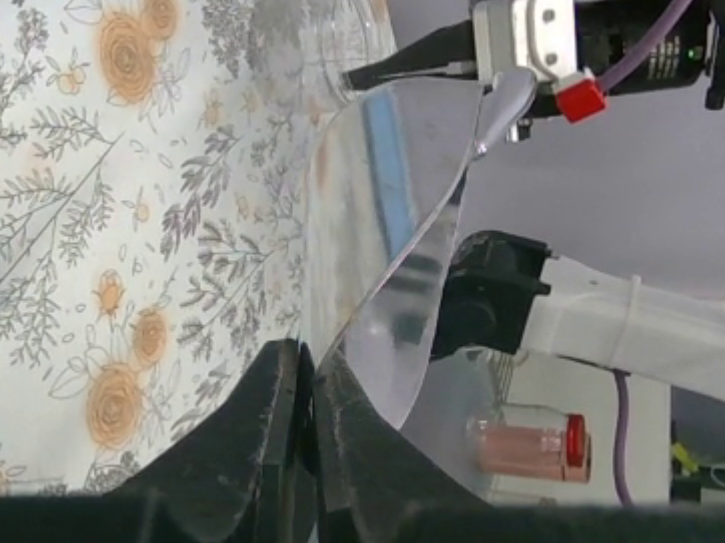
**what depth is the point at (x=45, y=1) at
A) 68.4 cm B) 47.7 cm C) 23.2 cm D) 33.3 cm**
D

**Which of the two, the point at (x=123, y=277) or the point at (x=707, y=309), is further from the camera?
A) the point at (x=123, y=277) B) the point at (x=707, y=309)**
B

**Next: depth of the point at (x=627, y=253) minus depth of the point at (x=573, y=291).
A) 58.0 cm B) 32.9 cm C) 18.6 cm**
B

**Let me know the depth of the point at (x=179, y=97).
A) 42.4 cm B) 92.2 cm**
A

**The point at (x=179, y=97) and the point at (x=627, y=253): distance?
A) 123.3 cm B) 30.9 cm C) 61.7 cm D) 246.3 cm**
C

**I'd like the distance from the camera to the point at (x=143, y=253).
A) 39.5 cm B) 74.4 cm**
A

